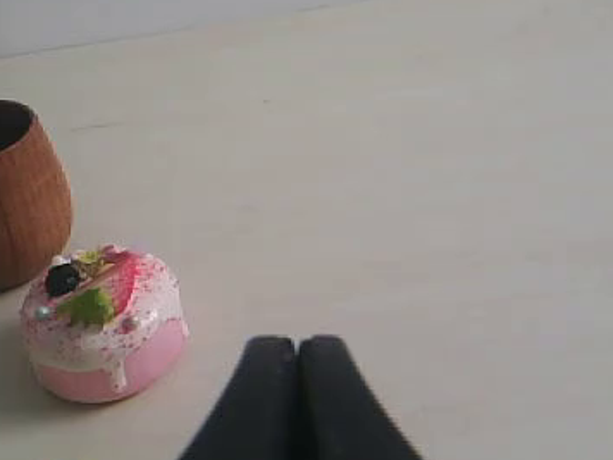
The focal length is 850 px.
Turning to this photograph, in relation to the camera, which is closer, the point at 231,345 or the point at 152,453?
the point at 152,453

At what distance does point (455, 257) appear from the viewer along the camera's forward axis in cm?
41.9

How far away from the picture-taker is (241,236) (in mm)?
448

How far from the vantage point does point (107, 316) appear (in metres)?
0.340

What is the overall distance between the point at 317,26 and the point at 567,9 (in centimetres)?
19.1

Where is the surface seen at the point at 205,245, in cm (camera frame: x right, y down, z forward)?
(-5.3, 0.8, 44.4)

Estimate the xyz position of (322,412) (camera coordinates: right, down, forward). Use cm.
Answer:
(0.2, 2.0, 9.5)

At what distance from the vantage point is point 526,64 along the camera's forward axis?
22.72 inches

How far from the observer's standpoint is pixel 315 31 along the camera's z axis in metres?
0.650

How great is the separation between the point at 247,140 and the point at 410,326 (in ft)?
0.634

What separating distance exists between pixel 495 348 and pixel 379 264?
2.97 inches

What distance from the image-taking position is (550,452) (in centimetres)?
32.6

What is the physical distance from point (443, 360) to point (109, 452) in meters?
0.141

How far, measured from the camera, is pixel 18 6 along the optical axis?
0.641m

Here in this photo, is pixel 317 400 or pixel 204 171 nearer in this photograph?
pixel 317 400

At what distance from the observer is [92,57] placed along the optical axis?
64.9 cm

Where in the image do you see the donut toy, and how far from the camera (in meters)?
(104, 323), 0.340 meters

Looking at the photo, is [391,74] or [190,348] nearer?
[190,348]
